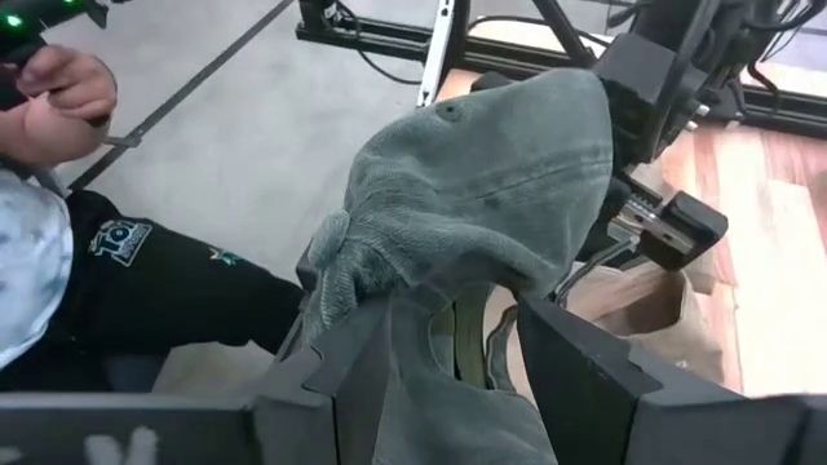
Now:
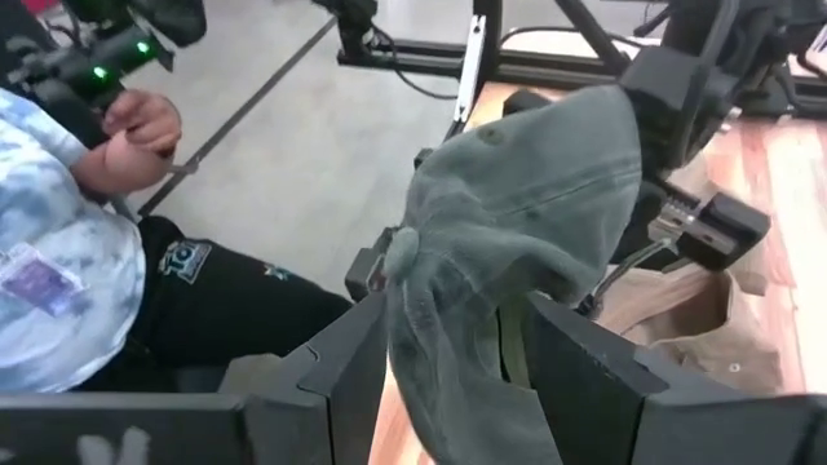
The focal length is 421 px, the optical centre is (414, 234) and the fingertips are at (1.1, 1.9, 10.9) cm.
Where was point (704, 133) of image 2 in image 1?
[672, 129]
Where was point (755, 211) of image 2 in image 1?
[715, 211]
